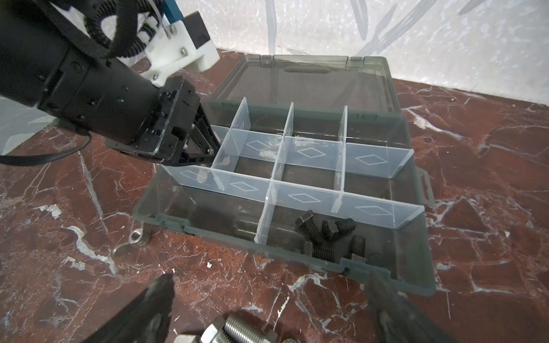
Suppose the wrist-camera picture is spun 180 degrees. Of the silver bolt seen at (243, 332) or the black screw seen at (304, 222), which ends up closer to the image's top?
The silver bolt.
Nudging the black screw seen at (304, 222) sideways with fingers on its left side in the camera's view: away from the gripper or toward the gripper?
Away from the gripper.
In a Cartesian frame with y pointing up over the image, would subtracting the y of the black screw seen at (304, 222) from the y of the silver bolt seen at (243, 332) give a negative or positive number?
Negative.
